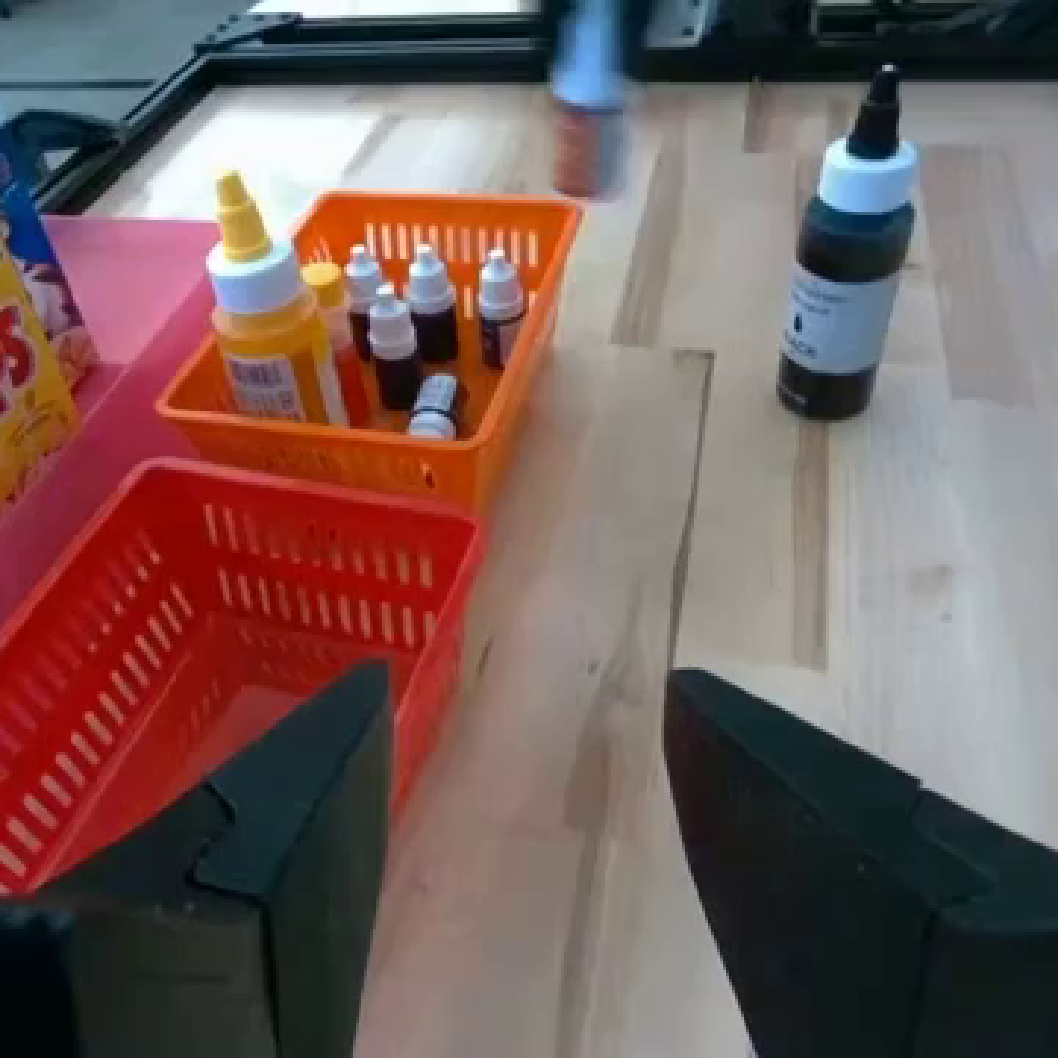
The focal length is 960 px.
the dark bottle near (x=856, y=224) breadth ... 0.033 m.
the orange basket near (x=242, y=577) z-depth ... 0.301 m.
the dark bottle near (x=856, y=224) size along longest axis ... 0.118 m.
